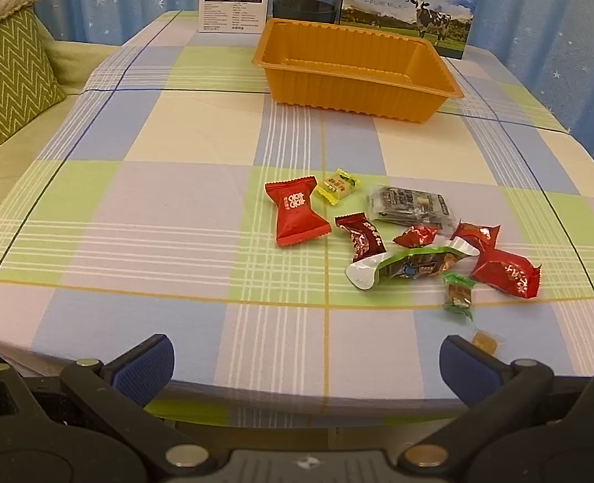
In this picture, how far from the camera is the surface at (90, 175)? Roughly is fine. -> 40 cm.
Camera distance of the surface at (115, 432)? Roughly is fine. -> 7 cm.
Which one is deeper in the image, the surface at (567, 195) or the surface at (209, 359)? -> The surface at (567, 195).
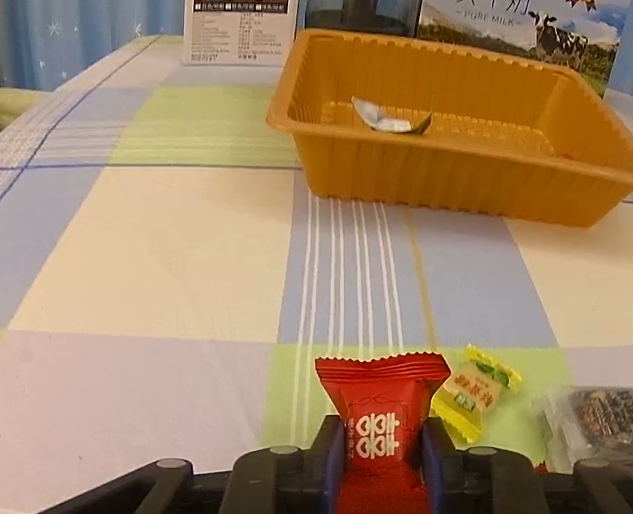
In this picture, how far from the camera is the surface at (549, 56)? Roughly is fine. -> 58 cm.
Camera distance of the surface at (374, 338)? Roughly is fine. -> 25 cm.
Which one is deeper in the image, the surface at (628, 305) or the surface at (75, 127)? -> The surface at (75, 127).
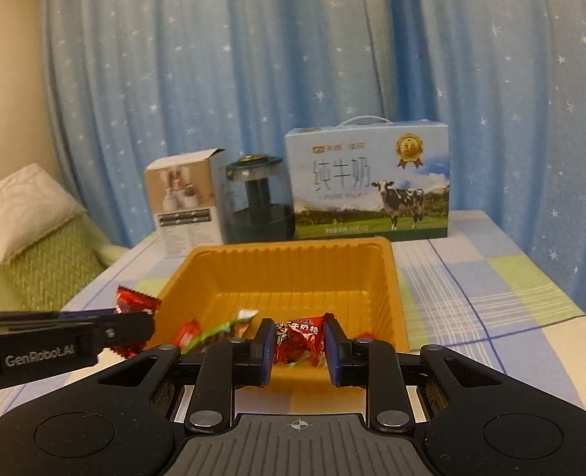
In this picture, how far from the camera is the surface at (161, 149)? Roughly is fine. -> 99 cm.
Camera distance of the surface at (442, 376)? Roughly is fine. -> 7 cm.
Which one is deeper in the image, the surface at (381, 17) or the surface at (98, 195)? -> The surface at (98, 195).
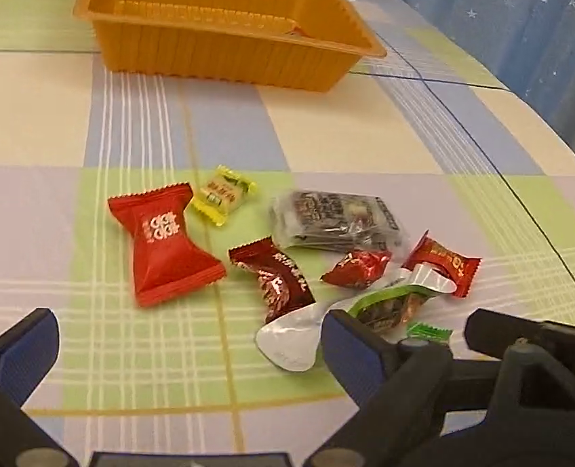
In this picture, how far from the camera is the surface at (157, 200)? Roughly is fine. -> 27 cm.
Camera distance of the surface at (110, 21)? Roughly is fine. -> 35 cm.
Which one is deeper in the image, the surface at (211, 106) or the surface at (462, 297)? -> The surface at (211, 106).
